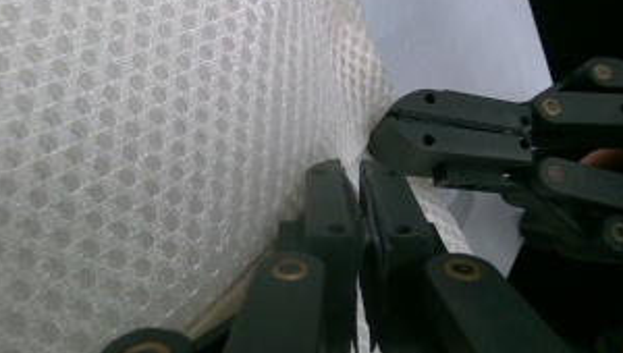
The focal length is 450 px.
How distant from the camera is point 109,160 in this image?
72 millimetres

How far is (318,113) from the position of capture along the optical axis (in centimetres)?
10.6

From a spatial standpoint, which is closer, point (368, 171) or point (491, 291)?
point (491, 291)

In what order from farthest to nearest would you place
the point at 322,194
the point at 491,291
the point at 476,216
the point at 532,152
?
the point at 476,216, the point at 532,152, the point at 322,194, the point at 491,291

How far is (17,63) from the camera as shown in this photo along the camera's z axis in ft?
0.213

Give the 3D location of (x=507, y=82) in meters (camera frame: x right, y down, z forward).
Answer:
(0.105, -0.051, 0.242)

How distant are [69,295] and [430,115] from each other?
92mm

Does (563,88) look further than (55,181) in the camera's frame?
Yes

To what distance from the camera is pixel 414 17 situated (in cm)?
17.2

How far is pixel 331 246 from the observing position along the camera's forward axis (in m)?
0.074

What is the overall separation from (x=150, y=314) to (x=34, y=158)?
29mm

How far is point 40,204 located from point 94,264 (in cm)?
1.2

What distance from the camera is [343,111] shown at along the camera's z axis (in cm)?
11.8

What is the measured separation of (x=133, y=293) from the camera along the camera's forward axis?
0.069 m

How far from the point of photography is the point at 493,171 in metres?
0.123

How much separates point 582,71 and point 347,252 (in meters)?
0.099

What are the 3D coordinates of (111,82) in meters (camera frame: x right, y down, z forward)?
(-0.033, -0.016, 0.074)

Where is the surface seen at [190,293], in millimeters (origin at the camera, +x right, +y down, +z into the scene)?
(-20, 19, 74)

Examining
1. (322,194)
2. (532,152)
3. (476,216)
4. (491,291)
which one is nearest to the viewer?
(491,291)

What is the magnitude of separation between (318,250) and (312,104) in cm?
4.3

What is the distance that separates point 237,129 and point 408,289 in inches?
1.72

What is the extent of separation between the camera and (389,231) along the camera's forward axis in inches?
2.96

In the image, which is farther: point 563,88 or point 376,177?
point 563,88
